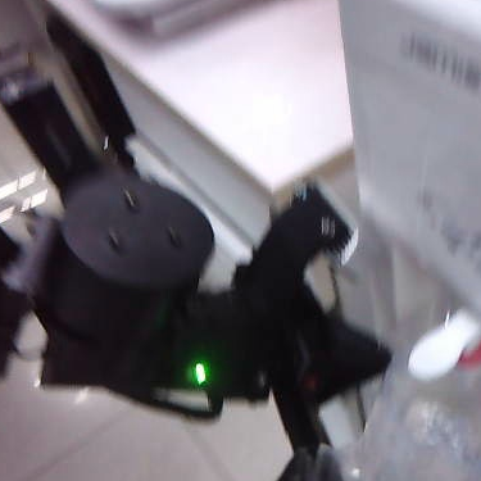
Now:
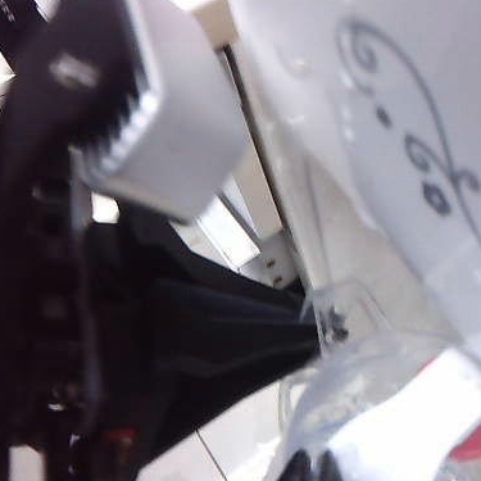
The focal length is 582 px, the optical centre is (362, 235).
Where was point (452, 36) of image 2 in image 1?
[454, 199]
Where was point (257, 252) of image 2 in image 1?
hidden
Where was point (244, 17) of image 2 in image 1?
[372, 188]
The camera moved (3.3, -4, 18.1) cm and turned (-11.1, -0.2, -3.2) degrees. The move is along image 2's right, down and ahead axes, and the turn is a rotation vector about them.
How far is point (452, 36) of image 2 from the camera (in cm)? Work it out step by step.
Match in image 1: (454, 199)
Lens distortion: small
Without the rotation = (454, 199) rotated by (11.1, 0.2, 3.2) degrees = (464, 88)
Parallax in y = 88 - 36 = 52 px
Pixels from centre = 88 - 235 = -147 px
Depth = (focal length * move down - pixels from centre * move ahead) / parallax = (582 * (-4) - (-147) * 18.1) / 52 = (-2328 - (-2660.7)) / 52 = 332.7 / 52 = 6.4 cm
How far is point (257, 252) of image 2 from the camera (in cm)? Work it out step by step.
Match in image 1: hidden, so can't triangulate
Estimated depth: about 41.7 cm
